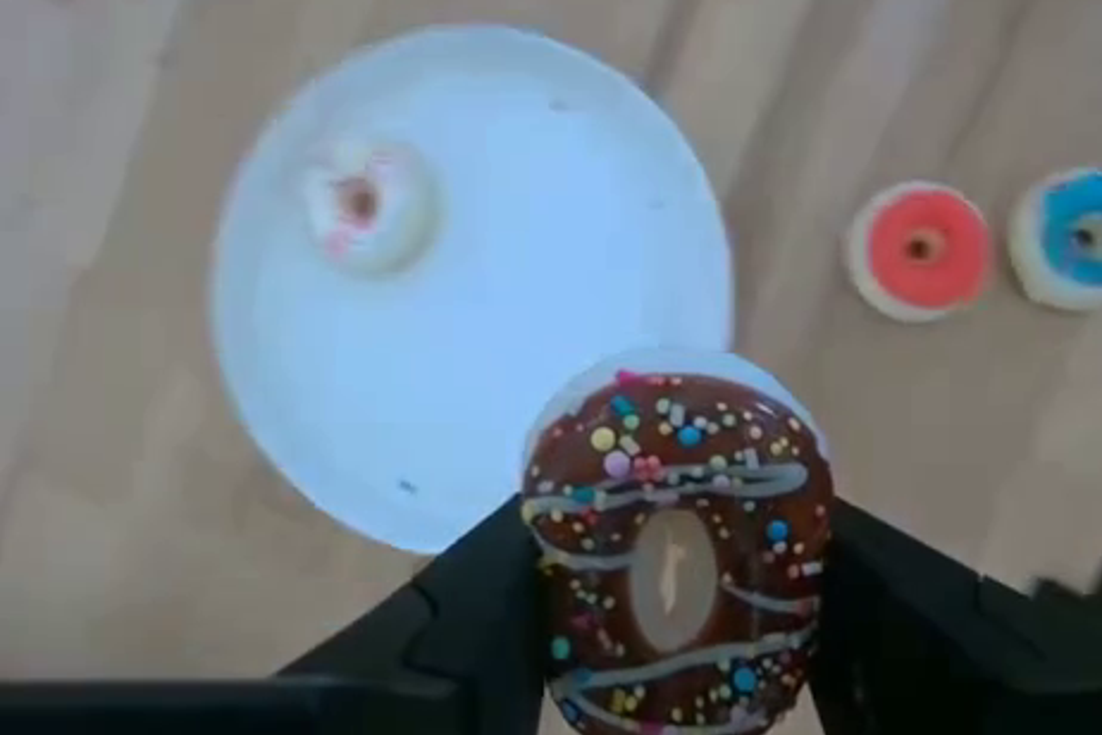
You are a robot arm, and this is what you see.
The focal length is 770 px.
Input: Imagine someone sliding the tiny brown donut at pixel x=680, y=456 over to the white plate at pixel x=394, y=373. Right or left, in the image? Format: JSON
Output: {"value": "left"}
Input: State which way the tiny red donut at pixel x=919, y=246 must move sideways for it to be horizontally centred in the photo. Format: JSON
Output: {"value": "left"}
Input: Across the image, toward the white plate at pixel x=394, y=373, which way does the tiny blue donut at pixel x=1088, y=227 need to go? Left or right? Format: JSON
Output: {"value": "left"}
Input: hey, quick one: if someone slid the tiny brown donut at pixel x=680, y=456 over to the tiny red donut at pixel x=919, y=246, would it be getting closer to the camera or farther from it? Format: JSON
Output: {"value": "farther"}
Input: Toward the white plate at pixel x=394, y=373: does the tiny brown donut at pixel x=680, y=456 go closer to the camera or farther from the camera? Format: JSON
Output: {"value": "farther"}
